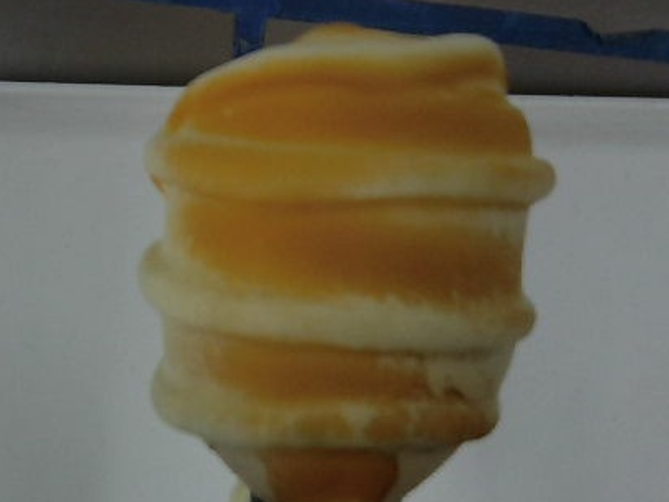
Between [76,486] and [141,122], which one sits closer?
[141,122]

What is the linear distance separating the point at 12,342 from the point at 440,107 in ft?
0.61

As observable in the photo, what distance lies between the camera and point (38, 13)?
0.22 metres

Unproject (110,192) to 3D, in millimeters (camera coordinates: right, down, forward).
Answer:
(-71, -18, 236)

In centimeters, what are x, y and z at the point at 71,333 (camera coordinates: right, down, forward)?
(-8.7, 2.7, 24.5)

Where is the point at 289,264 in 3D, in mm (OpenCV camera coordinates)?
(-6, 2, 109)

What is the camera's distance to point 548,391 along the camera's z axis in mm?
270

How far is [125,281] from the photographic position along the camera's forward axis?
243 mm

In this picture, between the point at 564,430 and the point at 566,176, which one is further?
the point at 564,430

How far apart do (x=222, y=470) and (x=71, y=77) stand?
14.0 centimetres

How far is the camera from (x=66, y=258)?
0.24 m

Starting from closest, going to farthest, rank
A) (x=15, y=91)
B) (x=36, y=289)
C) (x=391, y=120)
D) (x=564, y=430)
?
(x=391, y=120) → (x=15, y=91) → (x=36, y=289) → (x=564, y=430)

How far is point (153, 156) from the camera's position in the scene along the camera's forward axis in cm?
12.1

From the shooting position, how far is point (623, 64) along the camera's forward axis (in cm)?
24.8

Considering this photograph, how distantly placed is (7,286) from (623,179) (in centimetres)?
20.2

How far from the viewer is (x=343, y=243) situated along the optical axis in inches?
4.30

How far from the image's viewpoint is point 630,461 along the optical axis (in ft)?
0.92

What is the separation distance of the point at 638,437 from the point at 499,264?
188 mm

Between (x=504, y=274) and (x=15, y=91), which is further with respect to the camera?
(x=15, y=91)

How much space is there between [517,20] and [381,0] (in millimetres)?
43

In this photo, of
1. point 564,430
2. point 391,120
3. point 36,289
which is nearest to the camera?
point 391,120

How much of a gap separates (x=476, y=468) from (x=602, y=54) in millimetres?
144

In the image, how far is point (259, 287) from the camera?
109mm
